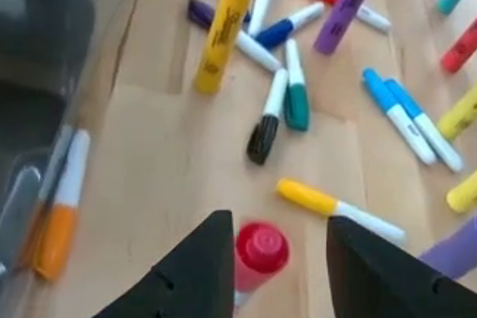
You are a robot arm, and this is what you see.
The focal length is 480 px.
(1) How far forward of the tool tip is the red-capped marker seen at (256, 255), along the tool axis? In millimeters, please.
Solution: 28 millimeters
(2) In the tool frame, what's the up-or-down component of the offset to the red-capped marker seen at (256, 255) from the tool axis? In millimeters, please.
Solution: 23 millimeters down
